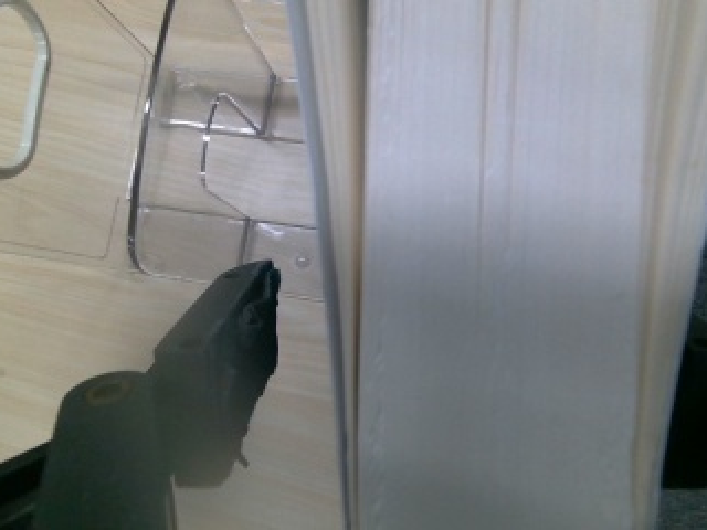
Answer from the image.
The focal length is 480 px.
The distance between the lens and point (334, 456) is 29 centimetres.
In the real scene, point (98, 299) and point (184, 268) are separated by 6 centimetres, point to point.
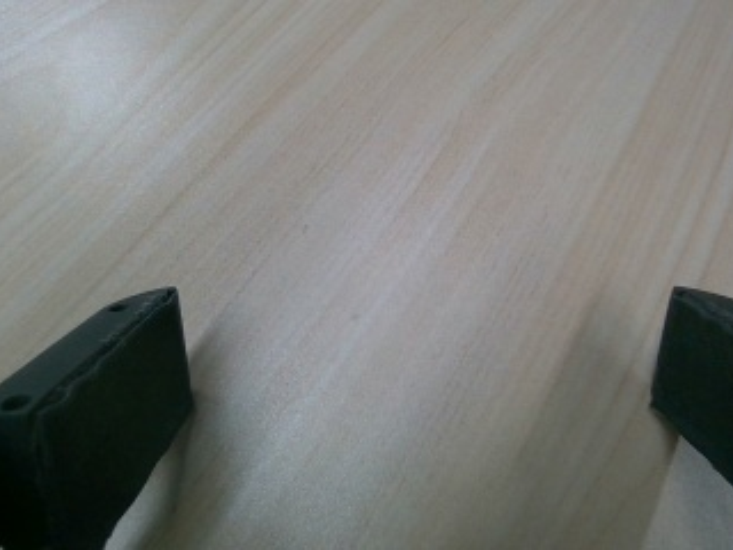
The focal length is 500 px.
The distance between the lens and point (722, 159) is 13 centimetres.
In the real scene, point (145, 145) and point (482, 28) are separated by 10 centimetres, point to point.
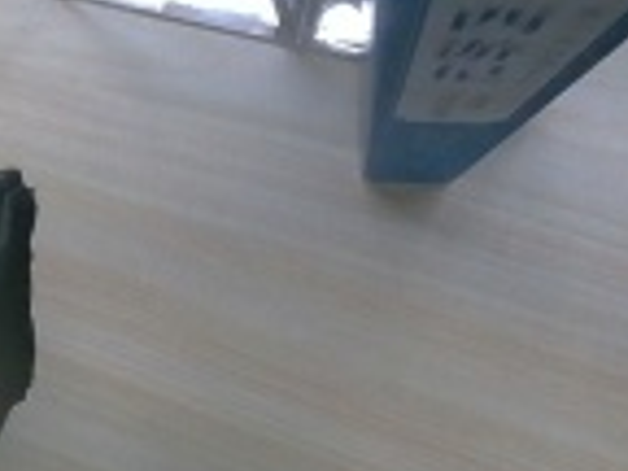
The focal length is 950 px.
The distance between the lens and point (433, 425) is 29 centimetres.
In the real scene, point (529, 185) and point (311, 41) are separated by 8 centimetres, point to point.
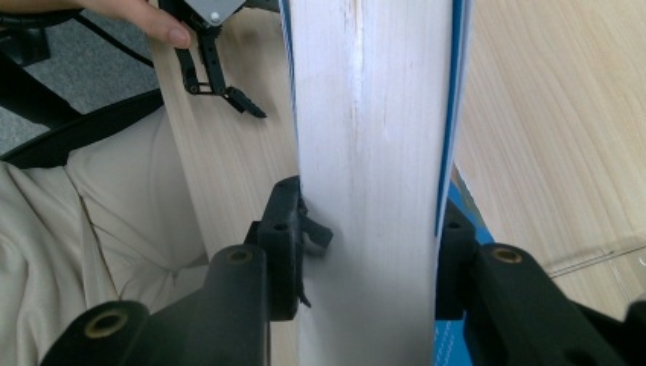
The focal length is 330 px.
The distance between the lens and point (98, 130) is 49 centimetres.
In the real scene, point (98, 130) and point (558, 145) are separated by 59 centimetres, point to point.
